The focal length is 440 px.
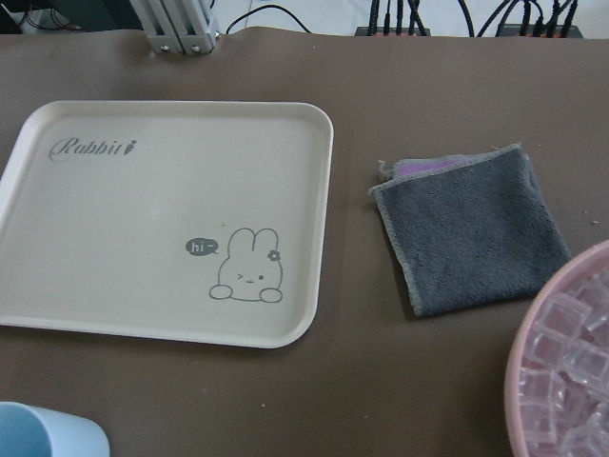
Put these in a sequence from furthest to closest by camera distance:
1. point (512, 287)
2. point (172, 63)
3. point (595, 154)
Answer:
point (172, 63), point (595, 154), point (512, 287)

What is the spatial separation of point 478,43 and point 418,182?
0.17 meters

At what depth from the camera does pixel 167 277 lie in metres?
0.37

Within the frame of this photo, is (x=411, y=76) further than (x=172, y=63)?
No

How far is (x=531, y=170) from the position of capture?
36.5 cm

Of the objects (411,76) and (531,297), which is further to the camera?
(411,76)

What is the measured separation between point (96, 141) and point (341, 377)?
1.050 ft

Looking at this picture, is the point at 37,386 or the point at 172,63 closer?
the point at 37,386

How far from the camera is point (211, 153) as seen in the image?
41.0cm

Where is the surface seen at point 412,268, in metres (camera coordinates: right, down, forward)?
(0.082, 0.031, 0.337)

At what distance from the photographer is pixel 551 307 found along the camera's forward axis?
260 mm

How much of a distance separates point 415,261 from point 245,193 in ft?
0.52

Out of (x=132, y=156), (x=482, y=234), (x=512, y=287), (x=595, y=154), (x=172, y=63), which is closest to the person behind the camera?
(x=512, y=287)

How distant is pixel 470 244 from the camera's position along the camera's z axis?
343 millimetres

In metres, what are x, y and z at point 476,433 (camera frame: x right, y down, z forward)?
(0.116, 0.141, 0.300)

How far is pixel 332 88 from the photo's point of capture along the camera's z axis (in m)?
0.42

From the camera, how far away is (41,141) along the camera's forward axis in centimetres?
43.7

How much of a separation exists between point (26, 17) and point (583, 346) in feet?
2.44

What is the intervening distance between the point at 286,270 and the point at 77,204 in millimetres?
208

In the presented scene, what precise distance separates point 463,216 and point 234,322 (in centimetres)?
20.1

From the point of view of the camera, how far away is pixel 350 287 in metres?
0.35

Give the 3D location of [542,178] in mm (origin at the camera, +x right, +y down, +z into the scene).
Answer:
(198, -41, 368)

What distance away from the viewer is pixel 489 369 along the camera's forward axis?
0.31 metres
